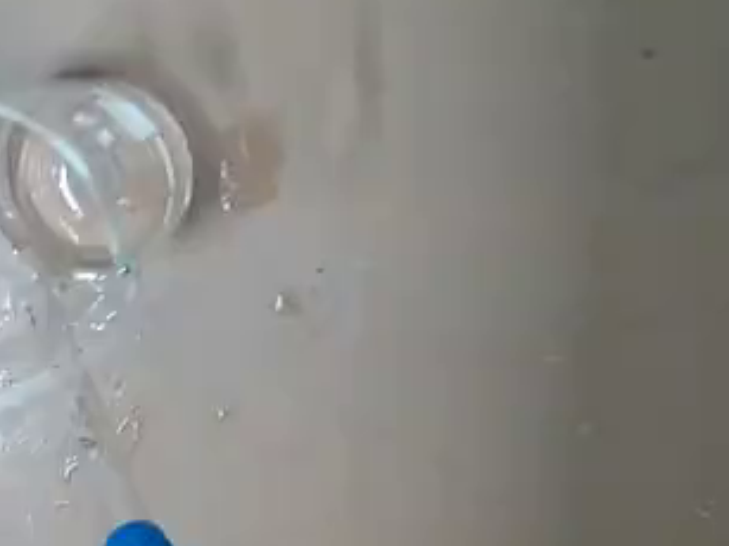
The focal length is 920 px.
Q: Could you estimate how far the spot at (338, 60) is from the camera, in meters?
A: approximately 0.377 m
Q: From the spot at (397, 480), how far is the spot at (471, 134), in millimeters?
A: approximately 162 mm
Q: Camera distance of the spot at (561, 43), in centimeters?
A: approximately 37.2 cm
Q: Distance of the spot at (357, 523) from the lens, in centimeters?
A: approximately 43.7 cm
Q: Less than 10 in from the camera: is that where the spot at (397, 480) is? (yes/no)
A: no
